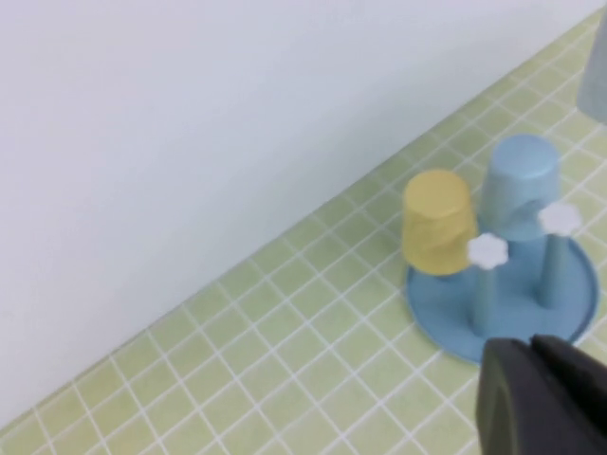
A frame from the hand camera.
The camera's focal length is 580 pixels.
Operator: check: width of the yellow cup < 3 cm?
Robot: No
Operator: length the yellow cup please
(Unit: cm)
Robot: 9.8 cm
